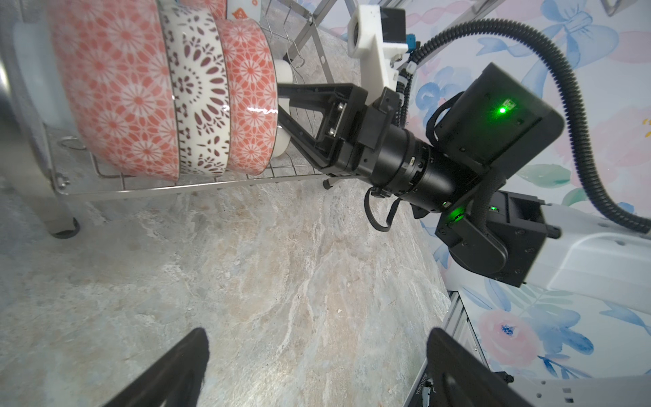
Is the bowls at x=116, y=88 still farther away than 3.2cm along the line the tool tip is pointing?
yes
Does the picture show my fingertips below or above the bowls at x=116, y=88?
below
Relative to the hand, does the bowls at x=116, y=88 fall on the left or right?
left
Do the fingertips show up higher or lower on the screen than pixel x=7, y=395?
higher
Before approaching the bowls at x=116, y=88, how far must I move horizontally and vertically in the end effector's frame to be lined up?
left: 9.6cm; up: 8.7cm
